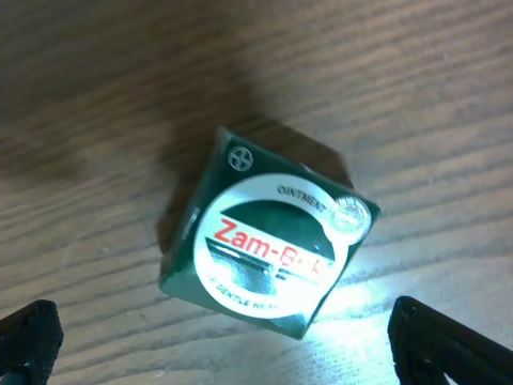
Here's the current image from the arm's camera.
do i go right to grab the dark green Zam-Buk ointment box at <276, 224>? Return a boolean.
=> true
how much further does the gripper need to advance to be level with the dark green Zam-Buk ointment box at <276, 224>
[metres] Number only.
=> 0.034
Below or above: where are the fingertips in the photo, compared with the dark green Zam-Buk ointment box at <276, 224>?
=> below
